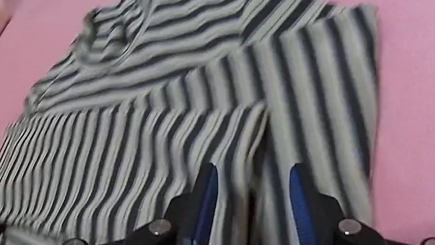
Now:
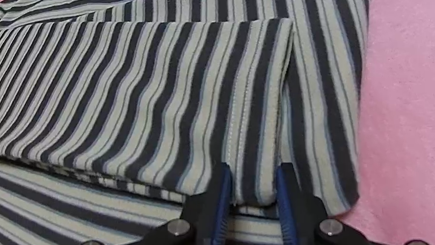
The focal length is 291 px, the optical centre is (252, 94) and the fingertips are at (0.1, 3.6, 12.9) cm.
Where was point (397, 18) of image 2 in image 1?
[410, 76]
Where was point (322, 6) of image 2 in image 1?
[326, 81]
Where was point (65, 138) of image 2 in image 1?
[109, 222]
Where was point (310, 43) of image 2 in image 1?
[317, 128]
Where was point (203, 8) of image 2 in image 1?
[215, 96]
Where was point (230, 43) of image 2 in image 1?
[233, 132]
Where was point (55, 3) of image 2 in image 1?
[83, 91]
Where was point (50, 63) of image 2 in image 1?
[91, 152]
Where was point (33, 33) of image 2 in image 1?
[69, 123]
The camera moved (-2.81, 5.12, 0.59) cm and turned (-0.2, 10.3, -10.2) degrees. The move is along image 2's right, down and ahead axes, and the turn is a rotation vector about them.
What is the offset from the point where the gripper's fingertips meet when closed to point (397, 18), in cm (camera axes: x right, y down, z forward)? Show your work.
Same point in image 1: (410, 76)
Lens distortion: too large to triangulate
Estimated depth: about 16.6 cm
Right of the camera: about 9.3 cm
Down from the camera: about -4.9 cm
Offset = (right, down, depth) - fingertips = (9.3, -4.9, 16.6) - (0.1, 3.6, 12.9) = (9.2, -8.5, 3.7) cm
If I closed now, would that point be between the fingertips? no
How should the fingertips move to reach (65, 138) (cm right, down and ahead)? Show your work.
Same point in image 1: (109, 222)
Lens distortion: too large to triangulate
Estimated depth: about 15.1 cm
Right of the camera: about -11.5 cm
Down from the camera: about 2.7 cm
Offset = (right, down, depth) - fingertips = (-11.5, 2.7, 15.1) - (0.1, 3.6, 12.9) = (-11.6, -0.9, 2.2) cm
If I closed now, would that point be between the fingertips? no
